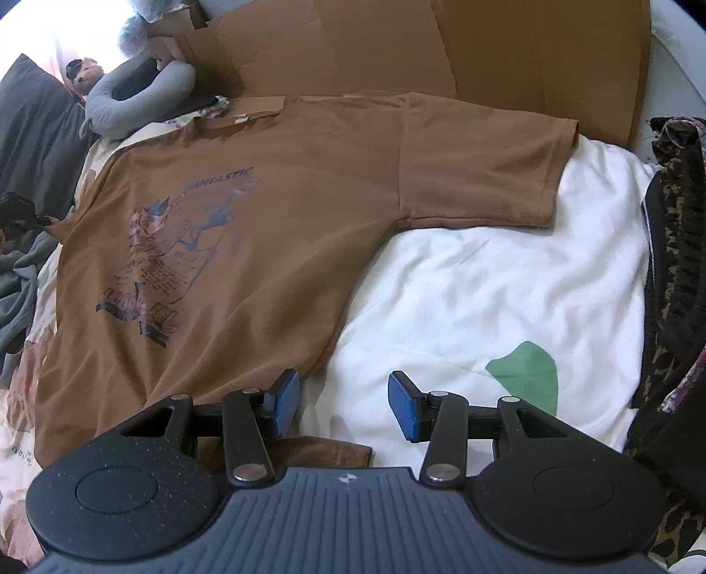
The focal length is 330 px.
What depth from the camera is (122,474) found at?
4.7 centimetres

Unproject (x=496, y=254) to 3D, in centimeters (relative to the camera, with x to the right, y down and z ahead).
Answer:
(11.0, -3.5, 23.6)

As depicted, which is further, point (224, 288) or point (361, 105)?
point (361, 105)

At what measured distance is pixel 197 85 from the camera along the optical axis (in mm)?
597

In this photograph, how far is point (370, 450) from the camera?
0.187 metres

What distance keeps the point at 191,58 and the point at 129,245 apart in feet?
1.736

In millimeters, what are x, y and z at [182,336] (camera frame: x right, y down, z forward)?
(-154, 32, 269)

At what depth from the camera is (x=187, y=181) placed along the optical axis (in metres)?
0.416

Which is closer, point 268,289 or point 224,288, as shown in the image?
point 268,289

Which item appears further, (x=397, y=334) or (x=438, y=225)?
(x=438, y=225)

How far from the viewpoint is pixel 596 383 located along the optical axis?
6.46 inches

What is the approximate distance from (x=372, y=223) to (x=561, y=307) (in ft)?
0.528

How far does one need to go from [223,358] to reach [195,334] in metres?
0.076

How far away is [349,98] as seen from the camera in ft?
1.357

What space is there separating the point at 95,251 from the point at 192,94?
0.424 metres

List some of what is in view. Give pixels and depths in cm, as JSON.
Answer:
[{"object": "brown T-shirt", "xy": [247, 230], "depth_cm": 31.8}, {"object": "white bedsheet", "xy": [477, 300], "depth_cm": 22.2}]

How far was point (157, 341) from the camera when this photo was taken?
10.31 inches

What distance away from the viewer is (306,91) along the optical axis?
1.737 feet
